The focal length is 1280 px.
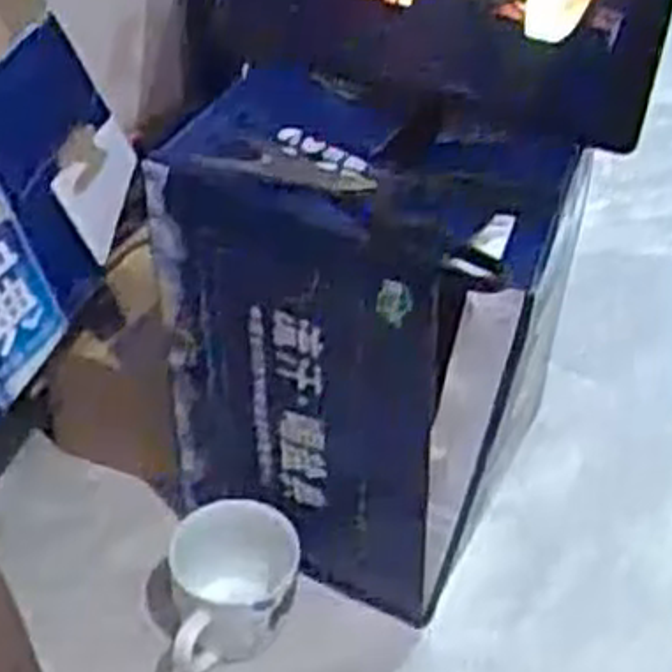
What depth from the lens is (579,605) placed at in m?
0.928

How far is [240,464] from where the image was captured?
0.872 m

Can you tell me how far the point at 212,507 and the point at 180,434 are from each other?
58 mm

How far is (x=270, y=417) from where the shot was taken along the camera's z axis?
834 millimetres

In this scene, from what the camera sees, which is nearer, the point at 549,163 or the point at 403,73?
the point at 549,163

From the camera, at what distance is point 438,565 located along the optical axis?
856 mm

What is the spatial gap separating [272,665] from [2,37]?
446mm

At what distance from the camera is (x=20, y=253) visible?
0.800 meters

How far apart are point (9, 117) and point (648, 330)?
62.6cm

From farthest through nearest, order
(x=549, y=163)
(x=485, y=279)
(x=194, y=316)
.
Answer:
1. (x=194, y=316)
2. (x=549, y=163)
3. (x=485, y=279)

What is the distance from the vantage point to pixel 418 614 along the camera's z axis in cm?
89.9

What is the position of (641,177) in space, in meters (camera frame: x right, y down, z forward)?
(0.325, -0.169, 1.354)

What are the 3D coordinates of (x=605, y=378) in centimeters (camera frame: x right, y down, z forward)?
(23.4, 3.7, 110.4)

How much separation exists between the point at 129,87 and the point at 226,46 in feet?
0.358

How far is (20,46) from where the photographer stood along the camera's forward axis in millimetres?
794

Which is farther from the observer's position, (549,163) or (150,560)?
(150,560)

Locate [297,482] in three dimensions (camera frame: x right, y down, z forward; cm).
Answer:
(-2.6, 9.8, 85.9)

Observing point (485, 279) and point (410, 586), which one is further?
point (410, 586)

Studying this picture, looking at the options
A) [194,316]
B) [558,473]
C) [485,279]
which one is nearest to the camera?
[485,279]

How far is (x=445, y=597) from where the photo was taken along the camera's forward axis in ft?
2.995

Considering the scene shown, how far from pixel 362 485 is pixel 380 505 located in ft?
0.060

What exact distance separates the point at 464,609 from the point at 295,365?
24.5cm

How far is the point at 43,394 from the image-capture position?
3.059 feet
